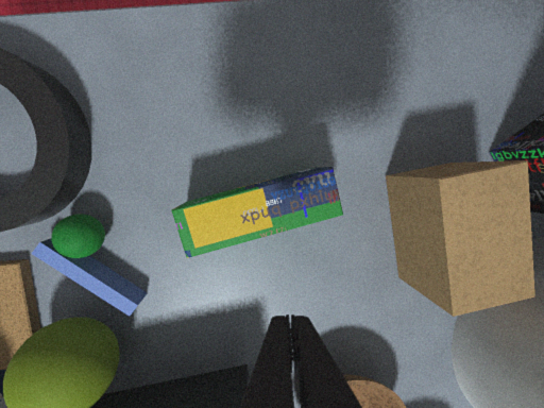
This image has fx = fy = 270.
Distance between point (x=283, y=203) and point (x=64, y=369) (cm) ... 15.2 cm
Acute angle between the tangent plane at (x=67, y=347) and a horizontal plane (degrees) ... 61°
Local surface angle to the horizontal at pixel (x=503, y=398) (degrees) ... 85°
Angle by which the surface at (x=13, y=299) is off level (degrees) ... 0°
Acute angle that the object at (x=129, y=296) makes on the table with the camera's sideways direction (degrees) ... 38°
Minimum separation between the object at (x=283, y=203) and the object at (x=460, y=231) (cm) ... 4.9 cm
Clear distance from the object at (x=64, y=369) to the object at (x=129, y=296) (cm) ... 1.5 cm
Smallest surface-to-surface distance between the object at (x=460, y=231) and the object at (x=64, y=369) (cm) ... 20.8 cm
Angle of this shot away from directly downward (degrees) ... 9°
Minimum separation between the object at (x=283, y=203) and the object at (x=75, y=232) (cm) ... 5.5 cm
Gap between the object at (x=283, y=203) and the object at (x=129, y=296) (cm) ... 5.5 cm
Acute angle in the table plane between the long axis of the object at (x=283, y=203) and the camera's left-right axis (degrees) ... 15°
